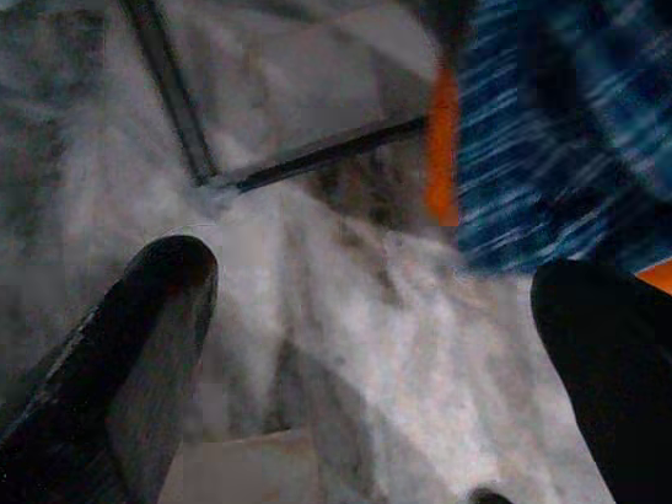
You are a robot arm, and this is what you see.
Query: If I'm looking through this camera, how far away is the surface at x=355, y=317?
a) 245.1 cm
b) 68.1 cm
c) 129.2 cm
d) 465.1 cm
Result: b) 68.1 cm
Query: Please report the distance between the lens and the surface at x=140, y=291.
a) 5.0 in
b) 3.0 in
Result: b) 3.0 in
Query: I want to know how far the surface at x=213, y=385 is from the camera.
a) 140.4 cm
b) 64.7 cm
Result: b) 64.7 cm
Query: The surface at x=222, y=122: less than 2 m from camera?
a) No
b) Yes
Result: b) Yes
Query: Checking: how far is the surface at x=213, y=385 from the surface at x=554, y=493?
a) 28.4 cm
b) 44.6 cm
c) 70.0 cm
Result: b) 44.6 cm
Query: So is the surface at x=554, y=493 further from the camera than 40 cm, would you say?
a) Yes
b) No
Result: a) Yes
